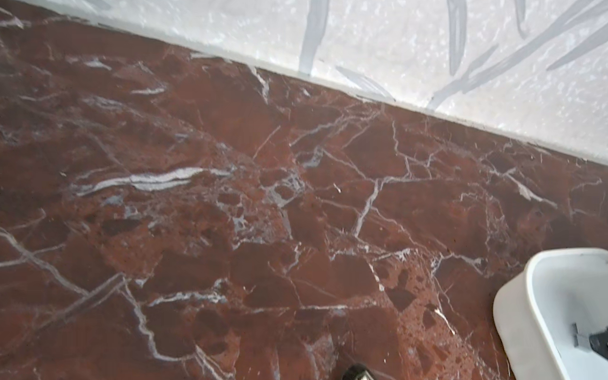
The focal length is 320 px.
closer to camera: the spot at <378, 70> or the spot at <390, 357>?
A. the spot at <390, 357>
B. the spot at <378, 70>
Answer:
A.
distance the spot at <153, 198> and the spot at <390, 357>
A. 9.8 inches
B. 16.5 inches
Answer:
A.
Calculate the distance from the spot at <345, 157> to the spot at <433, 182>.
A. 2.1 inches
B. 10.0 inches
C. 1.0 inches
D. 4.6 inches
Answer:
D.
